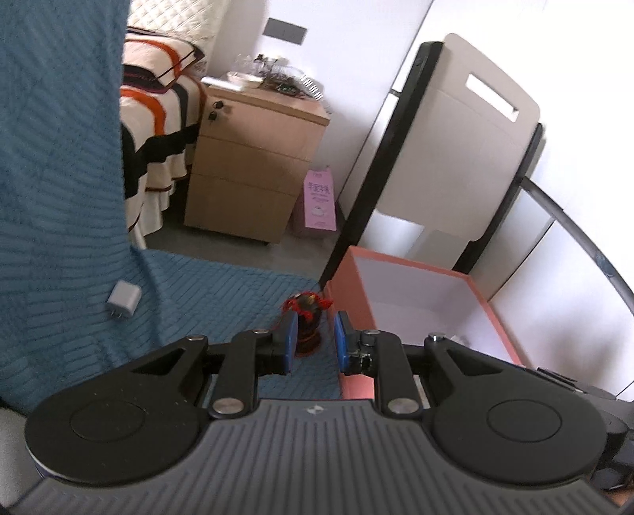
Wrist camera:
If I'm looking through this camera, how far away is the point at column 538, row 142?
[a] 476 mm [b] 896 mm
[a] 476 mm
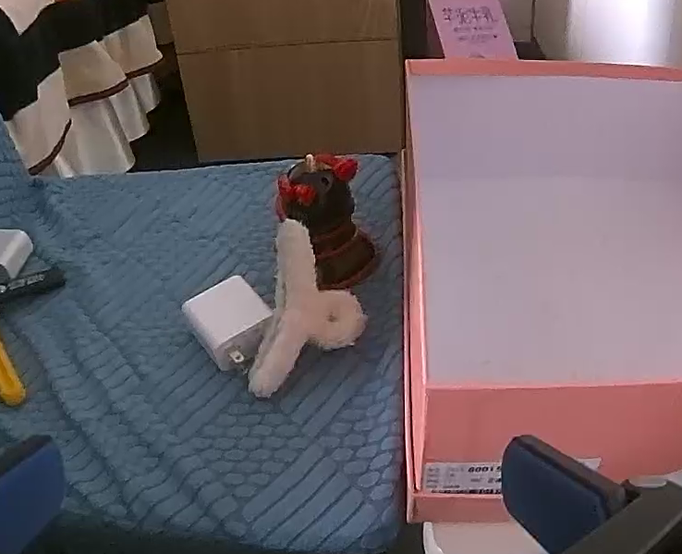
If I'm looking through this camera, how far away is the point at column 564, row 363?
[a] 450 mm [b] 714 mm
[a] 450 mm
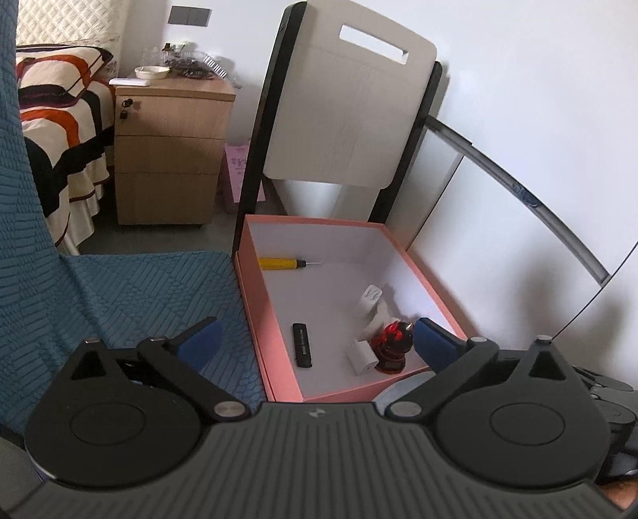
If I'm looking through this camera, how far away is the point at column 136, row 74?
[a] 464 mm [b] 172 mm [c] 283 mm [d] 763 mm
[d] 763 mm
